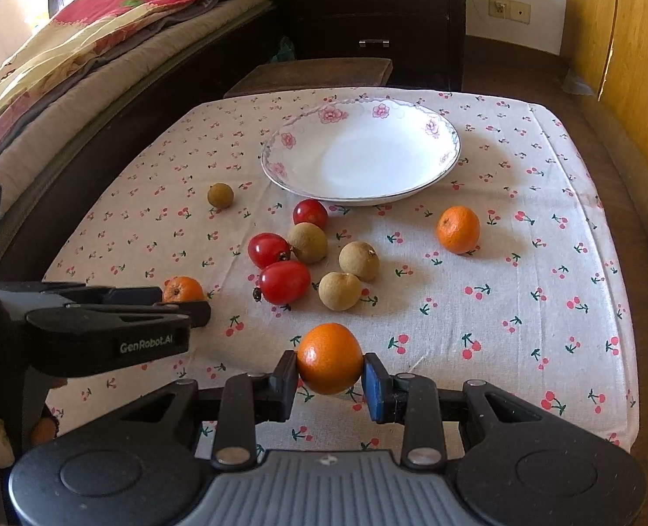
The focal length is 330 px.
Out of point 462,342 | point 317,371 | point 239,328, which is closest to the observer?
point 317,371

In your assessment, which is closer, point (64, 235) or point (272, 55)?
point (64, 235)

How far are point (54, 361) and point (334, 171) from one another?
0.278 m

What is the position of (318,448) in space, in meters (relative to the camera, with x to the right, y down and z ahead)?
(-0.003, 0.107, 0.167)

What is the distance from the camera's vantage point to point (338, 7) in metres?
0.767

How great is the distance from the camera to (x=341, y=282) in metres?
0.209

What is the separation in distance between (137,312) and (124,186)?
32.0 cm

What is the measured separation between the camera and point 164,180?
1.188 feet

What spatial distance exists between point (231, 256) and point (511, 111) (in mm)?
396

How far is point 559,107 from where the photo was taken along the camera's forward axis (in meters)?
0.830

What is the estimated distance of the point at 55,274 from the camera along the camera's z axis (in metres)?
0.294

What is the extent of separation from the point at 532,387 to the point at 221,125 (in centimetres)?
48.6

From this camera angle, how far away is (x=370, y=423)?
171 mm

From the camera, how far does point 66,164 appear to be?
35.3cm

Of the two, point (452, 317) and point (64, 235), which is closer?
point (452, 317)

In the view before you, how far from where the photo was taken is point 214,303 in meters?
0.242

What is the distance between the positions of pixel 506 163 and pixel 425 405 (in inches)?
11.93

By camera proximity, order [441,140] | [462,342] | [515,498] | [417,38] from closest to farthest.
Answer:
[515,498]
[462,342]
[441,140]
[417,38]

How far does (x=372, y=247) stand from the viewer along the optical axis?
22.7cm

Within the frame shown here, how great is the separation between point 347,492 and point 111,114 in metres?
0.589

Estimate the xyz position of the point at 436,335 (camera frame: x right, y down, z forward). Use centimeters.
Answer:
(7.3, 4.6, 19.9)

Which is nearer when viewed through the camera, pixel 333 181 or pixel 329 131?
pixel 333 181

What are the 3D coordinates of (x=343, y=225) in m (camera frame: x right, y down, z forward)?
(0.016, -0.031, 0.269)
